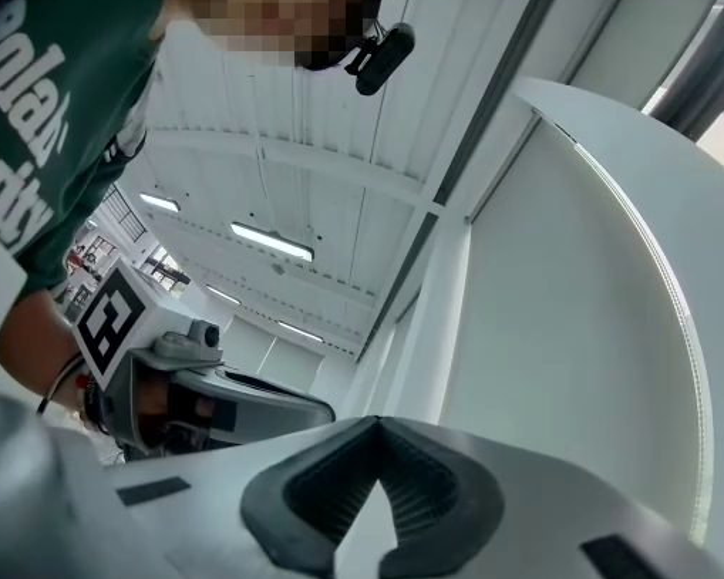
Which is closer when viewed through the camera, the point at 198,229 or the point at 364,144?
the point at 364,144

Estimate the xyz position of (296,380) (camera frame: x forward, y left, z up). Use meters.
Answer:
(6.097, 2.029, -2.747)

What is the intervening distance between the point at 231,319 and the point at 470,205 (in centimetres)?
763.5

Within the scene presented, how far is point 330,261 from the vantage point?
113.89 inches

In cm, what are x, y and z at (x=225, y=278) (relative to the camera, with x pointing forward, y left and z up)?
(505.1, 349.0, 33.0)

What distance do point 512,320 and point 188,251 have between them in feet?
20.27

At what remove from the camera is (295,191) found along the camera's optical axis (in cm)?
210.6

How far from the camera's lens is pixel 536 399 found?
13.10 inches

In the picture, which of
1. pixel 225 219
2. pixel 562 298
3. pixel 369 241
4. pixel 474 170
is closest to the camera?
pixel 562 298

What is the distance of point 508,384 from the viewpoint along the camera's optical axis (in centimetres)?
44.4

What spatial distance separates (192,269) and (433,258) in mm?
6295

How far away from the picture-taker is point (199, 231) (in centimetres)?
343.7

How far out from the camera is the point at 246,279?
4540 millimetres

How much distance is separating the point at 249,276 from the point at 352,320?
238.7 centimetres

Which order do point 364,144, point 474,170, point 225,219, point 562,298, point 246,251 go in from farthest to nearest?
point 246,251 → point 225,219 → point 364,144 → point 474,170 → point 562,298

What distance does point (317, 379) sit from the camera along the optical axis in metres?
6.12

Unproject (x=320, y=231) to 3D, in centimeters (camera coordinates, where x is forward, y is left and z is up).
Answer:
(247.7, 48.6, 68.4)

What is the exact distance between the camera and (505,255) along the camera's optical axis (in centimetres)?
72.8

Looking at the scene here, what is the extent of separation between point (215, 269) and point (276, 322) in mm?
2519

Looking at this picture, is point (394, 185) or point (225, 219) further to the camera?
point (225, 219)

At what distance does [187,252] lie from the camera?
4592mm

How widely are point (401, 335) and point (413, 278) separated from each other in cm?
64.4

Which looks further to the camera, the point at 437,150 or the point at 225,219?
the point at 225,219
